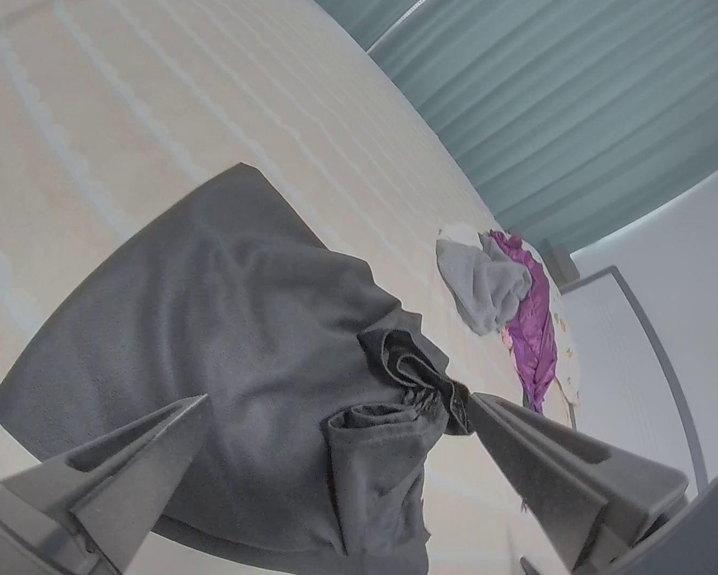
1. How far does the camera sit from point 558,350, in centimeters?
83.0
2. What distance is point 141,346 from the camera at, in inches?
4.5
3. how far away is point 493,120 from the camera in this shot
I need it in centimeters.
127.4
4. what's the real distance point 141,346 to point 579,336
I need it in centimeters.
154.3
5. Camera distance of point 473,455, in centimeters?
32.0
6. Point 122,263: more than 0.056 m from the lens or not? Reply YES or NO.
YES.
